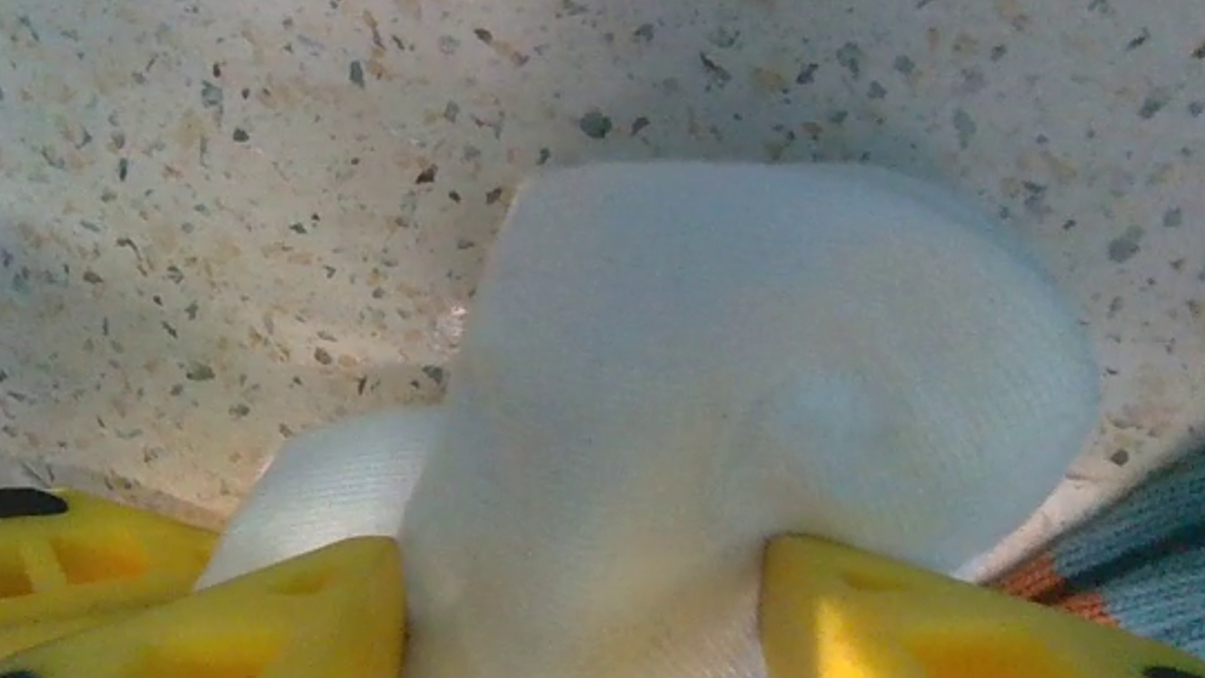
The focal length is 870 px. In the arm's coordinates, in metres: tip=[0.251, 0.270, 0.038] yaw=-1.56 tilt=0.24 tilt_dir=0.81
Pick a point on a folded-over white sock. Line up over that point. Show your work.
Folded-over white sock: at (745, 361)
Where the gripper would land: (583, 581)
Gap right in the image ≈ 0.016 m
Gap up in the image ≈ 0.024 m
Image right, in the arm's axes = (cos(yaw), sin(yaw)) = (cos(-1.56), sin(-1.56)) = (0.011, -1.000)
Image up, in the arm's axes = (-sin(yaw), cos(yaw)) = (1.000, 0.011)
Move = gap right * image right + gap up * image up = 0.016 * (0.011, -1.000) + 0.024 * (1.000, 0.011) = (0.024, -0.016) m
Goal = tip + move = (0.251, 0.270) + (0.024, -0.016) = (0.275, 0.254) m
Distance to move = sqrt(0.024^2 + (-0.016)^2) = 0.029 m
Lined up to begin with (within 0.02 m)? 0.029 >= 0.02, so no
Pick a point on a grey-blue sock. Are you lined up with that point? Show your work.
Grey-blue sock: at (1190, 541)
Where the gripper would land: (583, 581)
Gap right in the image ≈ 0.071 m
Gap up in the image ≈ -0.004 m
Image right, in the arm's axes = (cos(yaw), sin(yaw)) = (cos(-1.56), sin(-1.56)) = (0.011, -1.000)
Image up, in the arm's axes = (-sin(yaw), cos(yaw)) = (1.000, 0.011)
Move = gap right * image right + gap up * image up = 0.071 * (0.011, -1.000) + (-0.004) * (1.000, 0.011) = (-0.003, -0.071) m
Goal = tip + move = (0.251, 0.270) + (-0.003, -0.071) = (0.248, 0.199) m
Distance to move = sqrt((-0.003)^2 + (-0.071)^2) = 0.071 m
Lined up (within 0.02 m)? 0.071 >= 0.02, so no
